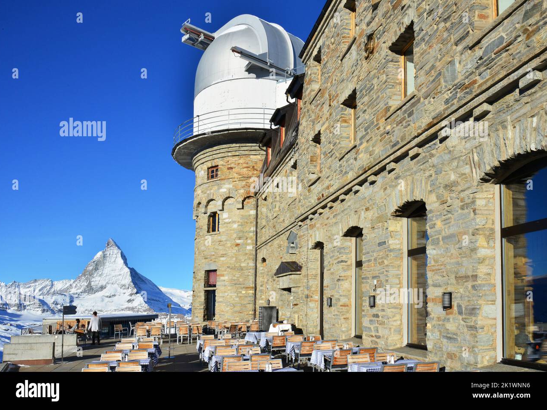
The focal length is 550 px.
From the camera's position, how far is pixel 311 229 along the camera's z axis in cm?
1531

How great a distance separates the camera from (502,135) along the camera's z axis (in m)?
6.54

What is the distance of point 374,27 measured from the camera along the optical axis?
36.0 feet

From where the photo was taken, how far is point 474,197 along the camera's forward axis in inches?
282

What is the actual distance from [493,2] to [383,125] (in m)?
3.27

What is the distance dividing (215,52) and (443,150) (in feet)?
76.7

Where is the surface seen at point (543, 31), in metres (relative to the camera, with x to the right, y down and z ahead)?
(2.91, -1.87, 5.93)

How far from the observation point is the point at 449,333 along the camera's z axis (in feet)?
25.1

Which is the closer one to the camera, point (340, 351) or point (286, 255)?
point (340, 351)

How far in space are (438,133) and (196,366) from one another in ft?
29.7

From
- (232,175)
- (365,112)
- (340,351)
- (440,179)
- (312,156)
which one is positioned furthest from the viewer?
(232,175)

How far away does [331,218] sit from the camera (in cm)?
1349

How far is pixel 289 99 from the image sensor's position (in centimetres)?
2677

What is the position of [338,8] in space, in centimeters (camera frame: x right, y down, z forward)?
(159, -485, 1361)

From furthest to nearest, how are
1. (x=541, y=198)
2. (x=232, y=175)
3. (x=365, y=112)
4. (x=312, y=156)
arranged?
(x=232, y=175) > (x=312, y=156) > (x=365, y=112) > (x=541, y=198)

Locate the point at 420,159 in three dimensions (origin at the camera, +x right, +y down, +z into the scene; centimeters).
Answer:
(232, -72, 868)

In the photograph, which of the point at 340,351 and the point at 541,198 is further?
the point at 340,351

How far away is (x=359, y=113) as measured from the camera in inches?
460

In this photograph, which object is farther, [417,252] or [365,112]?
[365,112]

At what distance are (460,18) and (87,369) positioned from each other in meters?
7.51

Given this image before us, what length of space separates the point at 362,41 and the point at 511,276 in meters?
6.45

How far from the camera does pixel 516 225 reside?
680 centimetres

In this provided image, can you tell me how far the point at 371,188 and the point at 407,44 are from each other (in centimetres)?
275
